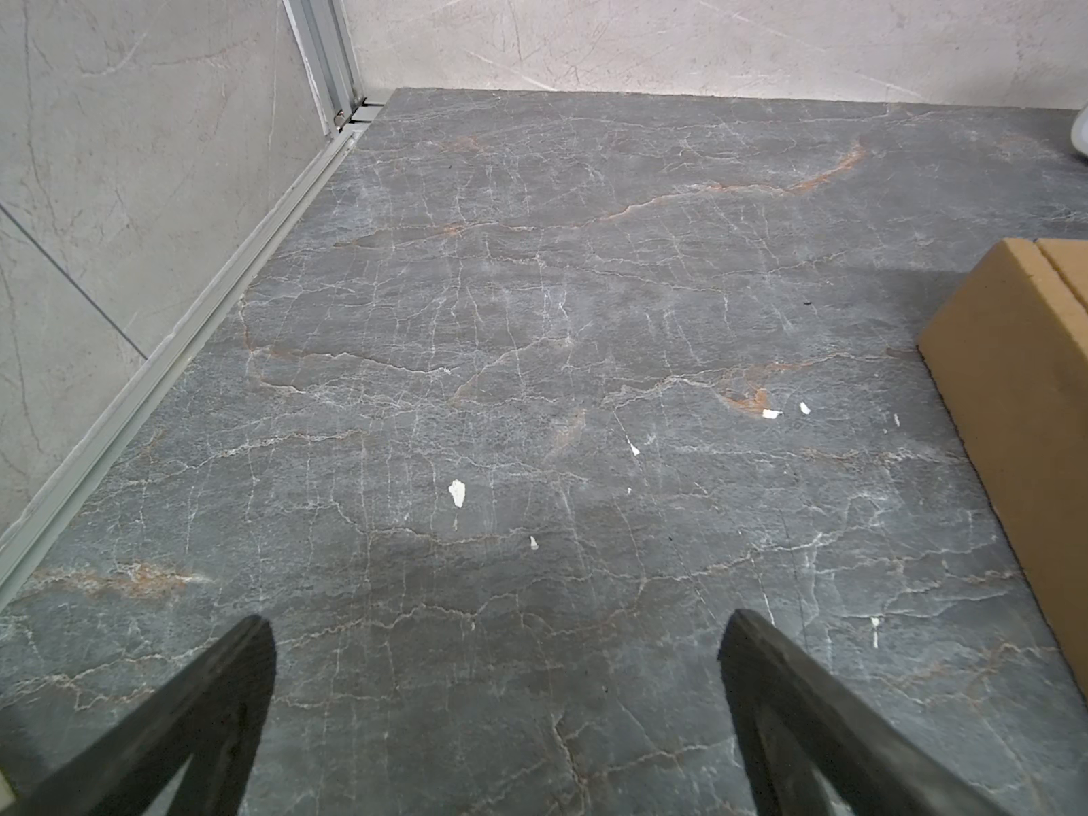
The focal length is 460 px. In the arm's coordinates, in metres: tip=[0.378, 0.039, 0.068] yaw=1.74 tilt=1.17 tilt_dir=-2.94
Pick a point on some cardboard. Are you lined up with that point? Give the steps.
Cardboard: pixel (1036, 344)
Spot straight below the gripper: (506, 697)
Offset right in the image ≈ 0.177 m
Offset up in the image ≈ 0.081 m
Image right, in the arm's axes = (cos(yaw), sin(yaw)) = (cos(1.74), sin(1.74)) = (-0.168, 0.986)
Image up, in the arm's axes = (-sin(yaw), cos(yaw)) = (-0.986, -0.168)
Move = offset right × image right + offset up × image up = 0.177 × (-0.168, 0.986) + 0.081 × (-0.986, -0.168) = (-0.110, 0.161) m
Goal = tip + move = (0.378, 0.039) + (-0.110, 0.161) = (0.268, 0.200) m
Distance to move = √((-0.110)² + 0.161²) = 0.195 m
Lined up (within 0.02 m)? 0.195 ≥ 0.02, so no
